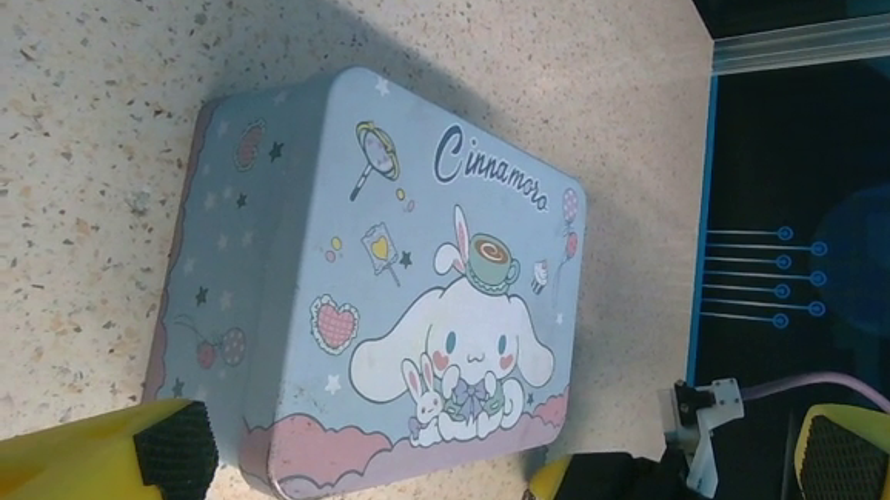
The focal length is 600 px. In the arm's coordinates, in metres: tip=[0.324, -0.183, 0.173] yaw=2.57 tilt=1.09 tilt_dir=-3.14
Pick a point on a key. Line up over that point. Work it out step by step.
Key: at (528, 499)
Going straight down, the gripper lands at: (53, 334)
Offset right in the image ≈ 0.285 m
Offset up in the image ≈ -0.152 m
Image right, in the arm's axes = (cos(yaw), sin(yaw)) = (cos(2.57), sin(2.57)) = (-0.841, 0.541)
Image up, in the arm's axes = (-sin(yaw), cos(yaw)) = (-0.541, -0.841)
Move = offset right * image right + offset up * image up = 0.285 * (-0.841, 0.541) + (-0.152) * (-0.541, -0.841) = (-0.157, 0.282) m
Target = tip + move = (0.324, -0.183) + (-0.157, 0.282) = (0.167, 0.099) m
Distance to move = sqrt((-0.157)^2 + 0.282^2) = 0.323 m
Lined up before the move (within 0.02 m)? 0.323 >= 0.02, so no
